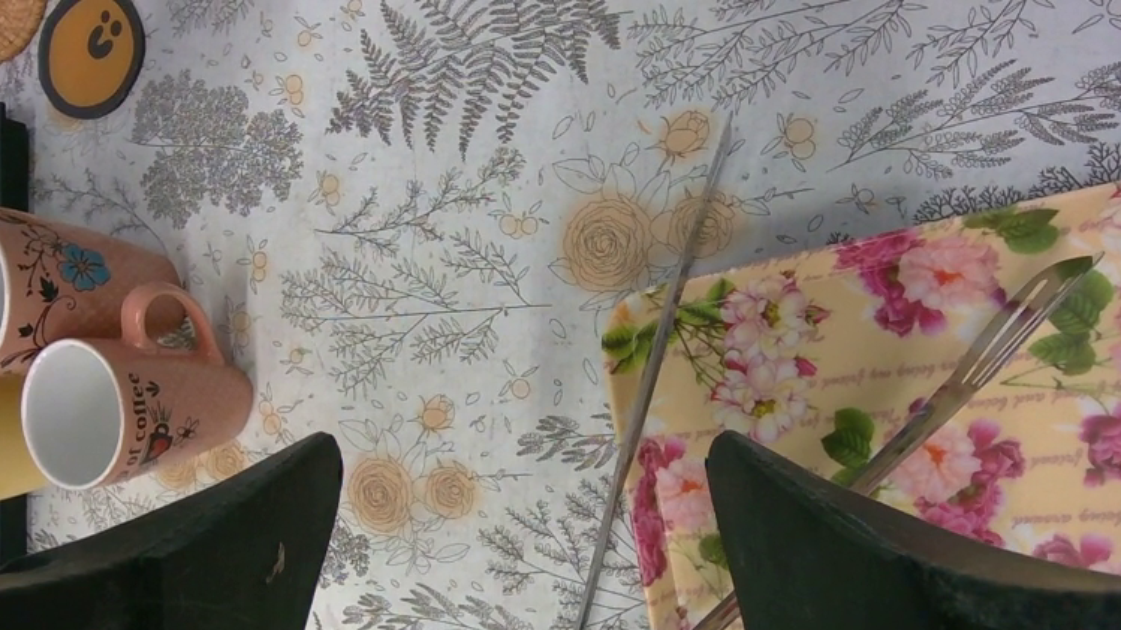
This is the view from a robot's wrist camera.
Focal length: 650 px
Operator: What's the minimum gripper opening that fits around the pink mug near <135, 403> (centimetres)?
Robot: The estimated width of the pink mug near <135, 403> is 6.8 cm.
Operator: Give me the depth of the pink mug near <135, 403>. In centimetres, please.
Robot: The pink mug near <135, 403> has a depth from the camera of 28.6 cm.
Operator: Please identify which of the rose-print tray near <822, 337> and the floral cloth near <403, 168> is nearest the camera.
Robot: Looking at the rose-print tray near <822, 337> and the floral cloth near <403, 168>, the camera sits closer to the rose-print tray.
